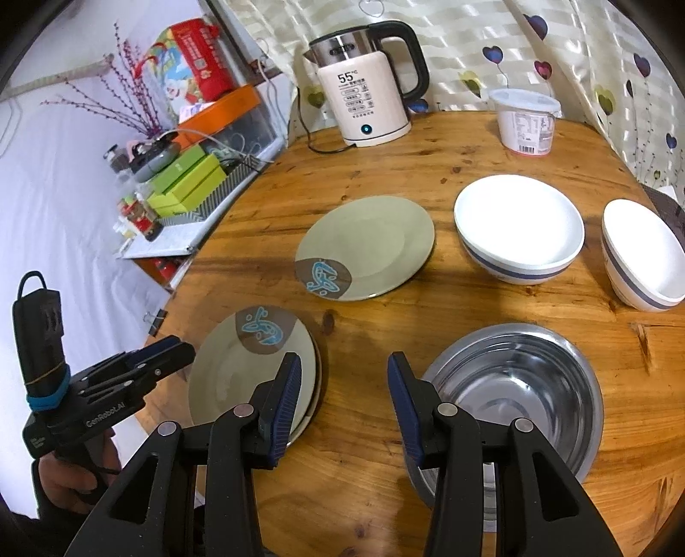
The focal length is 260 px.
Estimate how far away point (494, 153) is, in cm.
31.4
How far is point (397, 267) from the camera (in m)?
0.237
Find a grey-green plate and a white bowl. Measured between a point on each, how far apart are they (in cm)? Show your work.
Grey-green plate: pixel (364, 248), depth ≈ 27.3 cm
White bowl: pixel (517, 225), depth ≈ 19.1 cm
Offset across the image ≈ 13.2 cm
Depth offset = 27.3 - 19.1 = 8.2 cm
Straight-line distance = sqrt(offset across the image^2 + depth offset^2) = sqrt(13.2^2 + 8.2^2) = 15.5 cm
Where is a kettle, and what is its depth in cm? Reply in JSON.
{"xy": [358, 78], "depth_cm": 33.7}
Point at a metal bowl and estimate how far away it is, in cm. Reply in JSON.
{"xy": [507, 372], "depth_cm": 15.0}
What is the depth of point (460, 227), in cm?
17.9
